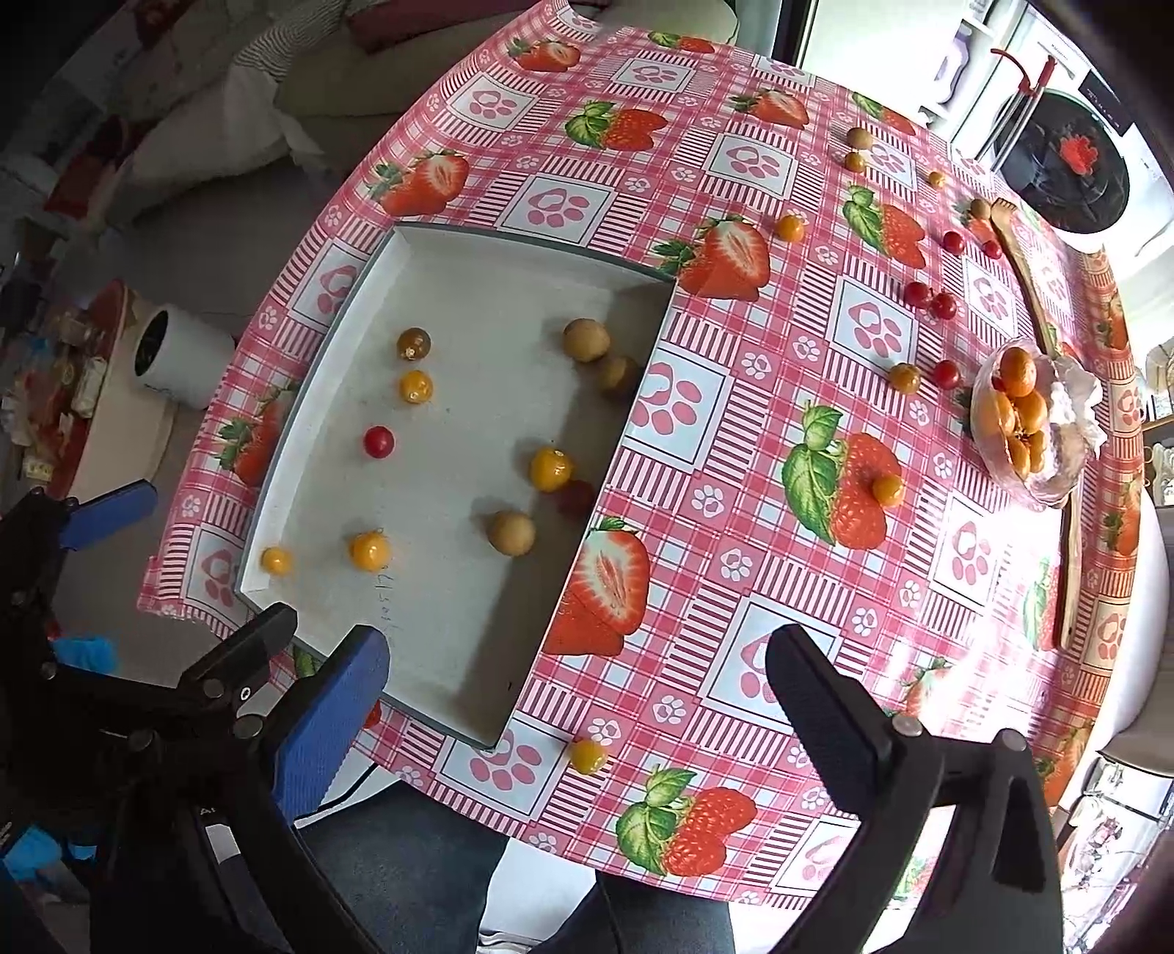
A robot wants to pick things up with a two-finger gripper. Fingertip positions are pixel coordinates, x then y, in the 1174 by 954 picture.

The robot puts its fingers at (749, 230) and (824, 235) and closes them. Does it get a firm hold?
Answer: Yes

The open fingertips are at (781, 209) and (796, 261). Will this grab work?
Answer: Yes

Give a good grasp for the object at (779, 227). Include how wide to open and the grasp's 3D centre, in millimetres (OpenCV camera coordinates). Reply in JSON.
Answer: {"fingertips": [[762, 220], [812, 247]], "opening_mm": 42, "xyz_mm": [159, -200, 269]}

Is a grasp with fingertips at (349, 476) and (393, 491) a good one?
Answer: No

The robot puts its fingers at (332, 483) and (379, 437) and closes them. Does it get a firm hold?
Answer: No

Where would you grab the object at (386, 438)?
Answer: [[373, 474], [400, 418]]

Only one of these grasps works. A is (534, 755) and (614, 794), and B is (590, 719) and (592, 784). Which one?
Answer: B

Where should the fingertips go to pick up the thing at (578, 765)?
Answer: [[554, 748], [625, 757]]

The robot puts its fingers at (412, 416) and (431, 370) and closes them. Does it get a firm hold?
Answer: Yes

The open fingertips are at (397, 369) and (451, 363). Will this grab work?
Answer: No

